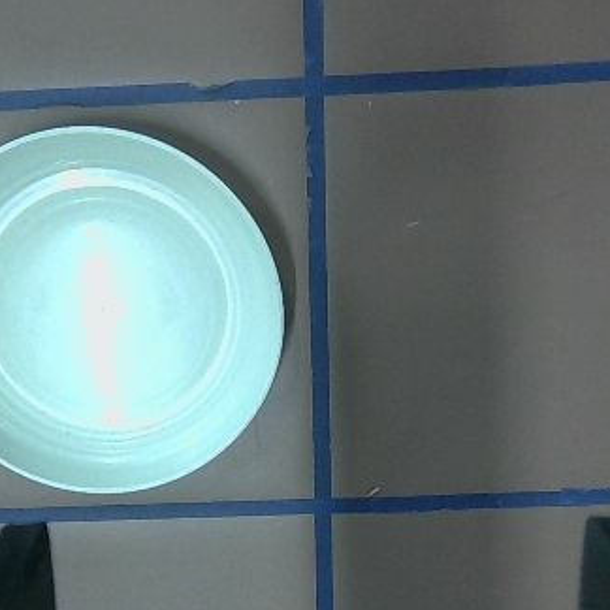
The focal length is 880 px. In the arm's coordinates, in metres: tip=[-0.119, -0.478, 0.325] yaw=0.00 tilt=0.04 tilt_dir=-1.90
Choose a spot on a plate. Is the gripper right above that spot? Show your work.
Plate: at (96, 298)
Where the gripper would land: (294, 253)
Offset right in the image ≈ -0.107 m
Offset up in the image ≈ -0.022 m
Image right, in the arm's axes = (cos(yaw), sin(yaw)) = (cos(0.00), sin(0.00)) = (1.000, 0.000)
Image up, in the arm's axes = (-sin(yaw), cos(yaw)) = (0.000, 1.000)
Move = offset right × image right + offset up × image up = -0.107 × (1.000, 0.000) + (-0.022) × (0.000, 1.000) = (-0.107, -0.022) m
Target = tip + move = (-0.119, -0.478) + (-0.107, -0.022) = (-0.226, -0.500) m
Distance to move = √((-0.107)² + (-0.022)²) = 0.109 m
Lined up (within 0.02 m)? 0.109 ≥ 0.02, so no
